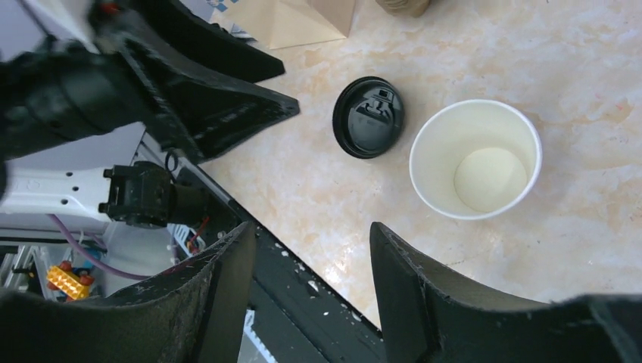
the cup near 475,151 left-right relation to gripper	Right
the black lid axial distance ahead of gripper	23.2 centimeters
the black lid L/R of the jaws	Right
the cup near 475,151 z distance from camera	31.8 centimeters
